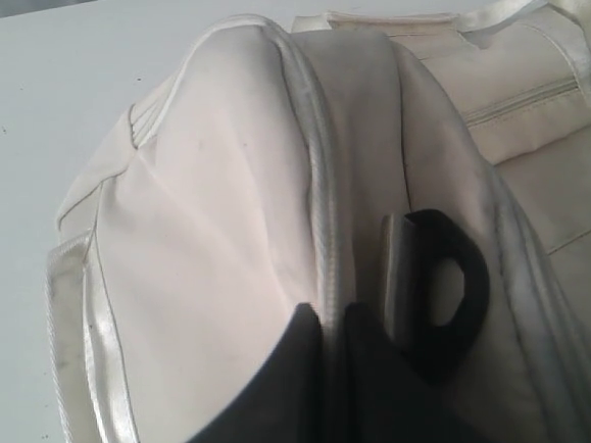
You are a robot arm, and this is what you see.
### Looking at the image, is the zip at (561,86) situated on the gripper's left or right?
right

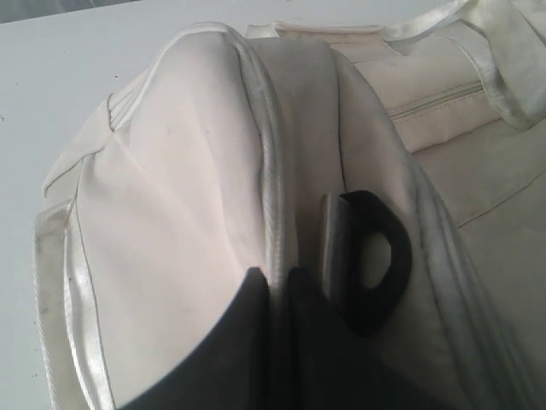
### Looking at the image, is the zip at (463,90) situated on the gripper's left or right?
right

